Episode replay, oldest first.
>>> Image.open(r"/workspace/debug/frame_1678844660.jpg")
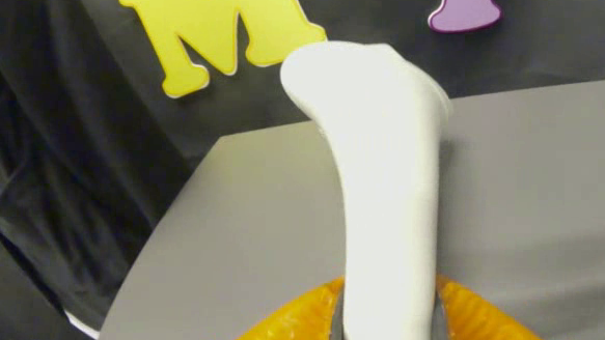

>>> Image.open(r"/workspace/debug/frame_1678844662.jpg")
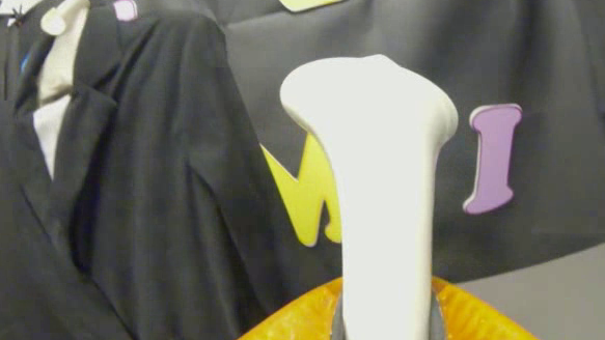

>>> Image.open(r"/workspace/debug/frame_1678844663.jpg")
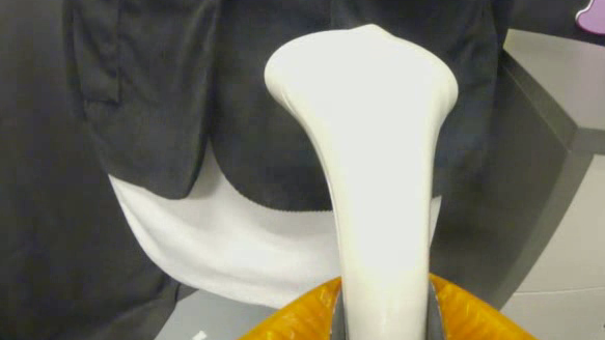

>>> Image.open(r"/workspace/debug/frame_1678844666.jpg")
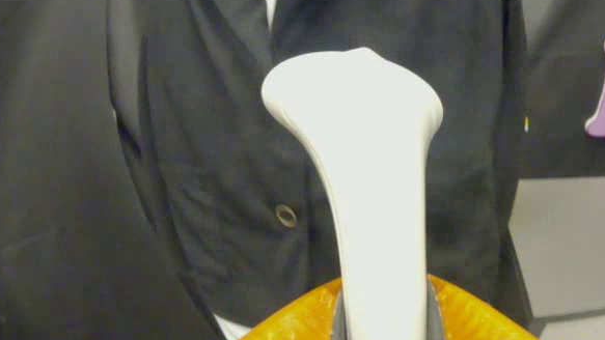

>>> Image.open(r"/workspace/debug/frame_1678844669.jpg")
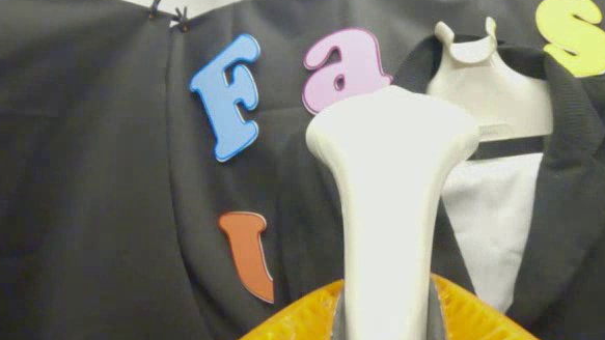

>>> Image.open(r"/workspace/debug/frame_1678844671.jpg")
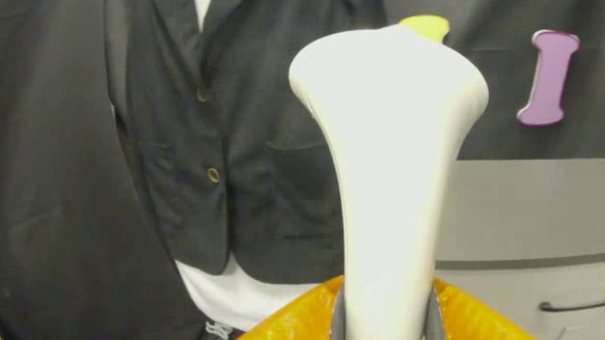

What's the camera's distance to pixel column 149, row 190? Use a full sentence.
The photo places pixel column 149, row 190 at a depth of 54.2 centimeters.
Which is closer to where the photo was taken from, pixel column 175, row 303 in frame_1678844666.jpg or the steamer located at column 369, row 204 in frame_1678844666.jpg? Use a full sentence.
In the comparison between pixel column 175, row 303 in frame_1678844666.jpg and the steamer located at column 369, row 204 in frame_1678844666.jpg, the closer to the camera is the steamer located at column 369, row 204 in frame_1678844666.jpg.
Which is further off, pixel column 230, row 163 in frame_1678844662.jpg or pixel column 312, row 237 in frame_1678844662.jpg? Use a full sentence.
Looking at pixel column 230, row 163 in frame_1678844662.jpg and pixel column 312, row 237 in frame_1678844662.jpg, the one further back is pixel column 312, row 237 in frame_1678844662.jpg.
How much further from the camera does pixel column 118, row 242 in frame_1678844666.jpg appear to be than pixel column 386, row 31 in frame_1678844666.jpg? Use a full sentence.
The camera's distance to pixel column 118, row 242 in frame_1678844666.jpg is greater than its distance to pixel column 386, row 31 in frame_1678844666.jpg by 69.3 centimeters.
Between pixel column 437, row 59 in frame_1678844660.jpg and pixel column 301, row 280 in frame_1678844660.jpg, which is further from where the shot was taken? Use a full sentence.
Of pixel column 301, row 280 in frame_1678844660.jpg and pixel column 437, row 59 in frame_1678844660.jpg, the one sitting further away is pixel column 437, row 59 in frame_1678844660.jpg.
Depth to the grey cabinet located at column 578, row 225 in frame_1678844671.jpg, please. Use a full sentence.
The range from the camera to the grey cabinet located at column 578, row 225 in frame_1678844671.jpg is 28.9 centimeters.
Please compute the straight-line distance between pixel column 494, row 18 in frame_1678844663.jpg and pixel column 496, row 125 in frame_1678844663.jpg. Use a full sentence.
From pixel column 494, row 18 in frame_1678844663.jpg to pixel column 496, row 125 in frame_1678844663.jpg it is 10.0 centimeters.
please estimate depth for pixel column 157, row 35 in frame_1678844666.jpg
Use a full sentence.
Pixel column 157, row 35 in frame_1678844666.jpg appears at a camera distance of 32.9 centimeters.
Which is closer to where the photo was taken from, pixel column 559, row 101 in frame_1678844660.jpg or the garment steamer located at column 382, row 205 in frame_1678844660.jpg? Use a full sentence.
Of the two, pixel column 559, row 101 in frame_1678844660.jpg and the garment steamer located at column 382, row 205 in frame_1678844660.jpg, the one nearest the camera is the garment steamer located at column 382, row 205 in frame_1678844660.jpg.
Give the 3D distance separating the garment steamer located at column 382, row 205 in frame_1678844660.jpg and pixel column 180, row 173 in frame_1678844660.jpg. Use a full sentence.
A straight line from the garment steamer located at column 382, row 205 in frame_1678844660.jpg to pixel column 180, row 173 in frame_1678844660.jpg would be 25.0 centimeters long.
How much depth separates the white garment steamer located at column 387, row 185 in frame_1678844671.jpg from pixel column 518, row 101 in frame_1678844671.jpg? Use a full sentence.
With the white garment steamer located at column 387, row 185 in frame_1678844671.jpg set to zero depth, pixel column 518, row 101 in frame_1678844671.jpg sits at 58.9 centimeters.
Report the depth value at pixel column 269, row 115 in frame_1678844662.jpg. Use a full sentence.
The estimated depth of pixel column 269, row 115 in frame_1678844662.jpg from the camera is 70.3 centimeters.
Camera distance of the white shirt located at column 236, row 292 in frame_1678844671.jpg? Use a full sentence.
As far as I can tell, the white shirt located at column 236, row 292 in frame_1678844671.jpg is 54.4 centimeters from the camera.
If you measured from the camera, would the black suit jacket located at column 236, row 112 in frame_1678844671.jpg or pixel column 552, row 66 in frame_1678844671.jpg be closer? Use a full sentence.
The nearer to the camera, of the black suit jacket located at column 236, row 112 in frame_1678844671.jpg and pixel column 552, row 66 in frame_1678844671.jpg, is the black suit jacket located at column 236, row 112 in frame_1678844671.jpg.
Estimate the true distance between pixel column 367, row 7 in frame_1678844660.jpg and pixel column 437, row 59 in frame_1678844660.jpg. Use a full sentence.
As the crow flies, pixel column 367, row 7 in frame_1678844660.jpg to pixel column 437, row 59 in frame_1678844660.jpg is 17.9 centimeters.
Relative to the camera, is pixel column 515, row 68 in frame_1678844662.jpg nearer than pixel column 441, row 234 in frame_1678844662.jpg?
Yes
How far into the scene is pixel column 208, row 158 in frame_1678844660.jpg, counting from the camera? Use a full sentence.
The distance between the camera and pixel column 208, row 158 in frame_1678844660.jpg comes out to 35.6 centimeters.
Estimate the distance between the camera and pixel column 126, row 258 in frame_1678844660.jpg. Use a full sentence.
The distance between the lens and pixel column 126, row 258 in frame_1678844660.jpg is 26.7 centimeters.
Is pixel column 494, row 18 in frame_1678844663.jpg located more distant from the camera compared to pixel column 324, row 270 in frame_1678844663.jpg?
No
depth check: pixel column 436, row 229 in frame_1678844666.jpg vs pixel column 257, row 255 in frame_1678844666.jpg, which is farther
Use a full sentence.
Between pixel column 436, row 229 in frame_1678844666.jpg and pixel column 257, row 255 in frame_1678844666.jpg, the more distant from the lens is pixel column 257, row 255 in frame_1678844666.jpg.
